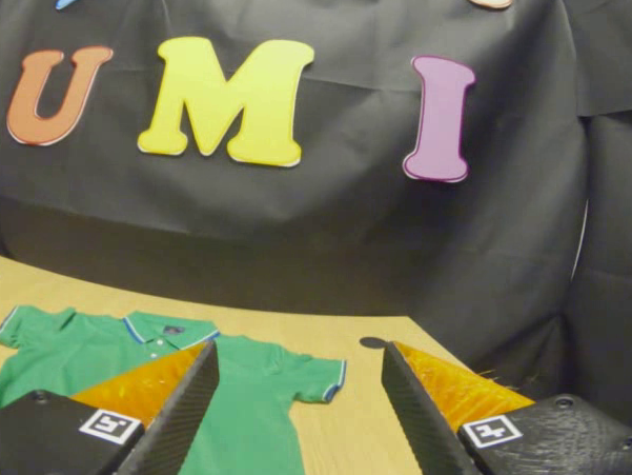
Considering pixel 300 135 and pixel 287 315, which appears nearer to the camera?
pixel 300 135

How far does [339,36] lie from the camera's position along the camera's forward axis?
0.620 m

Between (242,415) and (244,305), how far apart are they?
1.192ft

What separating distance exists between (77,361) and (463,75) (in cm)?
94.9

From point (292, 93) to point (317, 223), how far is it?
30.4cm

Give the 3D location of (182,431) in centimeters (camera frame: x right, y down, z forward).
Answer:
(-4.4, 7.7, 9.0)

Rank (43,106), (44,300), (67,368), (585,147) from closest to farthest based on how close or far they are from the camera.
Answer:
1. (67,368)
2. (44,300)
3. (43,106)
4. (585,147)

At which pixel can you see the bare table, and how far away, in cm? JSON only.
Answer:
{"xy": [367, 443], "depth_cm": 33.7}

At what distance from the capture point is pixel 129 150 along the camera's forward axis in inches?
23.66

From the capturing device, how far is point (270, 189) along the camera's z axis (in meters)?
0.638

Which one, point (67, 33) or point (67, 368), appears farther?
point (67, 33)

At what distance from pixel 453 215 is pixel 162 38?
80.2 cm

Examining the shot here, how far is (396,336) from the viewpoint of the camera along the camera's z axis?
2.142 ft

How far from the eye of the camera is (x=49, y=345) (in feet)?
1.213

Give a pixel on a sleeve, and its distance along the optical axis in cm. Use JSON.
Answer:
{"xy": [314, 377], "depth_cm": 47.0}

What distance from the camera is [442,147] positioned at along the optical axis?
63.5 cm

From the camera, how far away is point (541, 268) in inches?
26.56

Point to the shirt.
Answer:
[251, 454]

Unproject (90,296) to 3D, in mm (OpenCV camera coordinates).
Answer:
(-466, 155, 580)

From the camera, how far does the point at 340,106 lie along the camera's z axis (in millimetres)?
628
